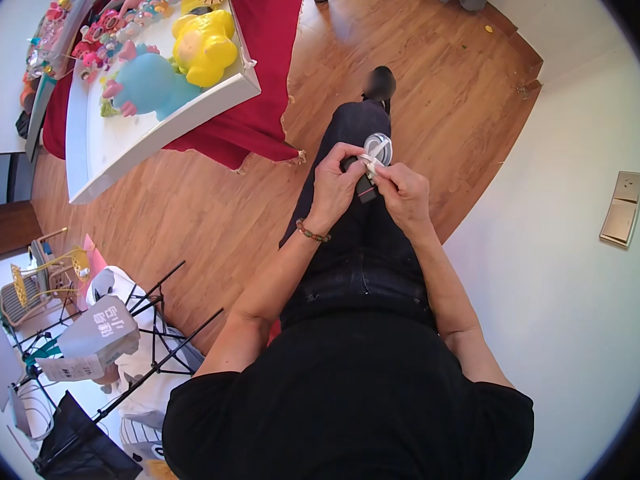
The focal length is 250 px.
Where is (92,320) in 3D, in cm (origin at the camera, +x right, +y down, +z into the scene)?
(-90.3, 34.4, 62.6)

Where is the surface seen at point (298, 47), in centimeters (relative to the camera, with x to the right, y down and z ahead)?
(-8.4, -89.9, 88.8)

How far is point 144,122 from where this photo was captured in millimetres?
241

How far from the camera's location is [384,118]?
455 mm

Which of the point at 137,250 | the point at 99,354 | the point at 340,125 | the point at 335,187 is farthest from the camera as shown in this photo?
the point at 137,250

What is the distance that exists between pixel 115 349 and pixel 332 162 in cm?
101.8

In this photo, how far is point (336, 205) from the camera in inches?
13.02

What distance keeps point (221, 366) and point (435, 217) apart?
97.2 cm

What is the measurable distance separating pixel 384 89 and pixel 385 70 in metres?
0.078

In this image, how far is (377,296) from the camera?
0.370m

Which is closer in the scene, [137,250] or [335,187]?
[335,187]

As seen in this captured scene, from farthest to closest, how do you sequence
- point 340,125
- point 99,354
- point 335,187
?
point 99,354
point 340,125
point 335,187

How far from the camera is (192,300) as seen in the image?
1185mm

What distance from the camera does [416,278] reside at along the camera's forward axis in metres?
0.389

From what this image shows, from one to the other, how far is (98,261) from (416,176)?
2.005 metres

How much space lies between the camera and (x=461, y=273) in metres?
0.661

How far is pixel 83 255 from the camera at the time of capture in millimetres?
1191

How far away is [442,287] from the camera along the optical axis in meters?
0.335

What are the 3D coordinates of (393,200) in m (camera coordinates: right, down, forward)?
(0.102, -0.053, 0.326)

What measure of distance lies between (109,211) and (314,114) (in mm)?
1441

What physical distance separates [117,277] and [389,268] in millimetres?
1622

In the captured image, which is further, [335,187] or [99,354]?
[99,354]
